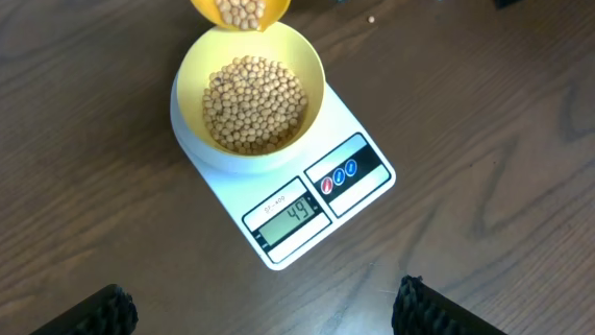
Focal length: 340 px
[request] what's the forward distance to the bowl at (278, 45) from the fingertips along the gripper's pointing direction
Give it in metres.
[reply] Around 0.25m forward.
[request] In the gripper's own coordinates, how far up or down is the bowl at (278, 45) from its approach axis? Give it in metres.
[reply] Shift 0.05m up.
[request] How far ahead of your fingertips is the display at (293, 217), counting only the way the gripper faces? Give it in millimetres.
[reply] 199mm.
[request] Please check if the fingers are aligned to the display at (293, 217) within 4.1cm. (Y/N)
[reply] N
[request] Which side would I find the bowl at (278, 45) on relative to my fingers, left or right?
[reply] Right, that's it.
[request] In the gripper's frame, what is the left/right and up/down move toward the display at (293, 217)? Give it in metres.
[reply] You'd move 0.03m right and 0.10m down.
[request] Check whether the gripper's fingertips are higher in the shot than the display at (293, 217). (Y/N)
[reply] N.
